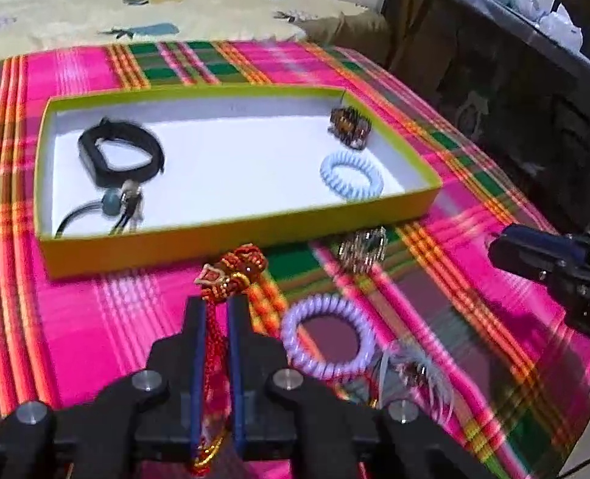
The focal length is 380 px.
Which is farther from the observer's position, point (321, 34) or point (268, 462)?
point (321, 34)

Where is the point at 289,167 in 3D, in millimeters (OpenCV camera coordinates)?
(-4, -55, 288)

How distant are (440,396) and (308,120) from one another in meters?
0.266

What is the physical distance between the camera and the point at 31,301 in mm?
154

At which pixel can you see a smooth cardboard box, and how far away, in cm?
[220,232], 19.3 cm

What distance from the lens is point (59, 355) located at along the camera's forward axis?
144mm

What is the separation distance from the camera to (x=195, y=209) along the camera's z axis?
23.1cm

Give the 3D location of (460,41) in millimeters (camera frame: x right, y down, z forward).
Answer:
(645, -686, 1138)

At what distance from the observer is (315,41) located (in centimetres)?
87.5

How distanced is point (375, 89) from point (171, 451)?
1.592 feet

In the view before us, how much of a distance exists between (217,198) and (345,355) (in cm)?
12.9

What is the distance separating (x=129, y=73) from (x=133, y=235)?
0.257 m

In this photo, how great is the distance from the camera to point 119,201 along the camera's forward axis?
7.97 inches

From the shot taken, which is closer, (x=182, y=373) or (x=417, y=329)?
(x=182, y=373)

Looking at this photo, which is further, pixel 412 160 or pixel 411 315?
pixel 412 160

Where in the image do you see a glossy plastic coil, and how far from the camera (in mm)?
(351, 171), 306 mm

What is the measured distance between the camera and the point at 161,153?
0.238m

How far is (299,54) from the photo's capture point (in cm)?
48.3

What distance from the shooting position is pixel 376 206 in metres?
0.244
